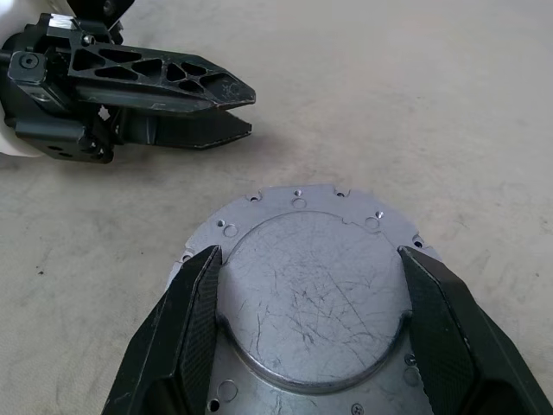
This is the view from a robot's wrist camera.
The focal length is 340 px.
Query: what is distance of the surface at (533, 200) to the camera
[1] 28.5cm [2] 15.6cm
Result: 2
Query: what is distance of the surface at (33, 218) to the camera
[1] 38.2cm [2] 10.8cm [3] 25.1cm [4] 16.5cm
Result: 4
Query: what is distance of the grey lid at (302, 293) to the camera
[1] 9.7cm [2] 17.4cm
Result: 1
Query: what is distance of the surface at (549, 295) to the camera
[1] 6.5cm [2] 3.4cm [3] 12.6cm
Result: 3
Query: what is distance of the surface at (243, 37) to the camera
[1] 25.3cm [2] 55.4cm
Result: 1
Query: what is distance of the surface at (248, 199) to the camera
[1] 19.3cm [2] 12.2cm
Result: 2
